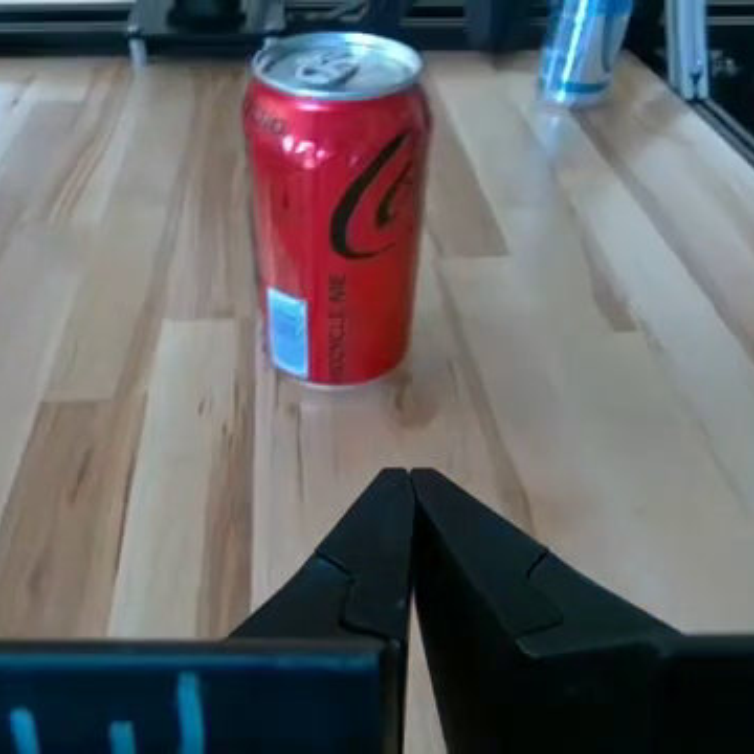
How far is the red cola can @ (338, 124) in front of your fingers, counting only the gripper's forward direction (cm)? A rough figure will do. Roughly 12 cm ahead of the tips.
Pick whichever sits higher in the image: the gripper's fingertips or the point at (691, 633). The gripper's fingertips are higher in the image.
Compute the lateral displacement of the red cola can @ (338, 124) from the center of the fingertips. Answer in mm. Best guess: 14 mm to the left.
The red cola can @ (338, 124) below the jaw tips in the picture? No.
